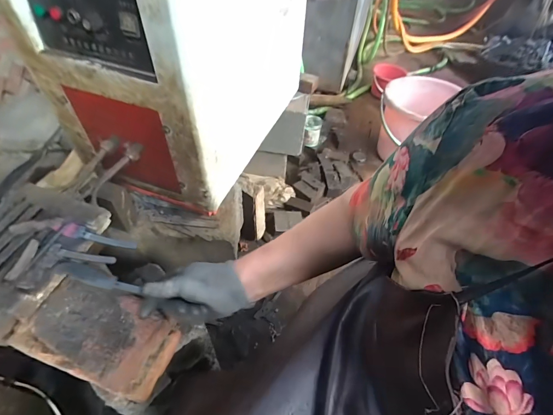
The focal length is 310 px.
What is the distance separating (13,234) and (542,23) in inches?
106.86

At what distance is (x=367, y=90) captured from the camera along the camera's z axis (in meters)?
1.847

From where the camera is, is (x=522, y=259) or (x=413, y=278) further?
(x=413, y=278)

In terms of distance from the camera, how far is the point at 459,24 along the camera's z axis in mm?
2055

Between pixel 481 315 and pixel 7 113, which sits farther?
pixel 7 113

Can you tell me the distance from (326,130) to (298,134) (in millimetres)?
457

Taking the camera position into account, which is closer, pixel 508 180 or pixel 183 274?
pixel 508 180

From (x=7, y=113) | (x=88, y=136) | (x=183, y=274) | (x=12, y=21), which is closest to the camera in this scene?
(x=183, y=274)

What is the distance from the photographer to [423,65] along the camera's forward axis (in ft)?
6.447

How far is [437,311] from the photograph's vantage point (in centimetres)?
23.7

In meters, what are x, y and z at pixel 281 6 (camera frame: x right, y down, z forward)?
(0.018, -0.682, 1.054)

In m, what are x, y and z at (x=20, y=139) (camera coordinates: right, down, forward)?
(-0.926, -0.245, 1.125)

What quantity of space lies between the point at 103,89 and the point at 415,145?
1.614 feet

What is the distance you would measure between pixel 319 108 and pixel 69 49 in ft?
4.009

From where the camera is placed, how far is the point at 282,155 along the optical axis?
1.200 metres

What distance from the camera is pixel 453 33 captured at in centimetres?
207.5

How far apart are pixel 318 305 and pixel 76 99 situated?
0.565 m

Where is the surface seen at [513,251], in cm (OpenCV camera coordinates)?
(15.5, 2.8, 20.3)

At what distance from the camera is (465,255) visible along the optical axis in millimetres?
227

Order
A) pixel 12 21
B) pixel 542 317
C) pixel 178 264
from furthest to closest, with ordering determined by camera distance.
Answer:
pixel 178 264, pixel 12 21, pixel 542 317

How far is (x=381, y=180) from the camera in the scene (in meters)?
0.322

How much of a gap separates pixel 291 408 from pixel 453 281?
0.253 m

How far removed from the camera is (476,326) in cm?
21.8
